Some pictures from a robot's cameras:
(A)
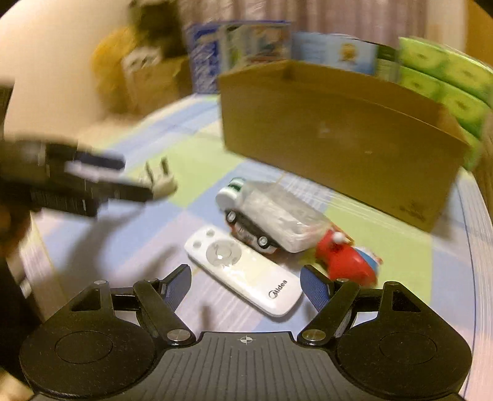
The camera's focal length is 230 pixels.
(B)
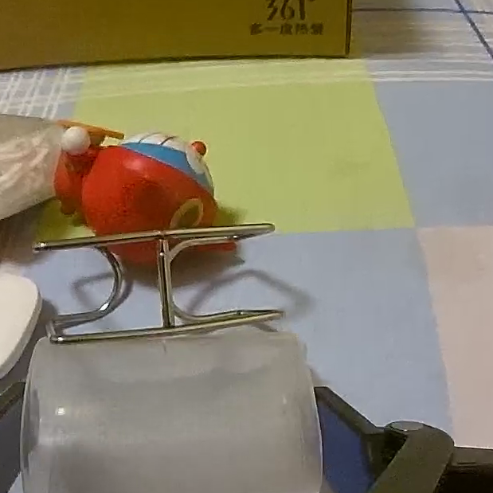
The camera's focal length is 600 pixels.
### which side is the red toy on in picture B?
Left

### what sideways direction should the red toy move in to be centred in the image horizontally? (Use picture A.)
Left

